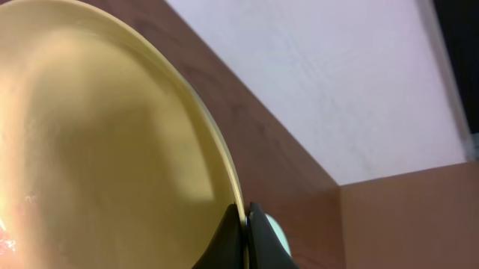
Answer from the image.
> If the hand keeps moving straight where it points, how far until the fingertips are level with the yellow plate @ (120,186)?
0.032 metres
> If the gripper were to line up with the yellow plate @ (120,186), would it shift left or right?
left
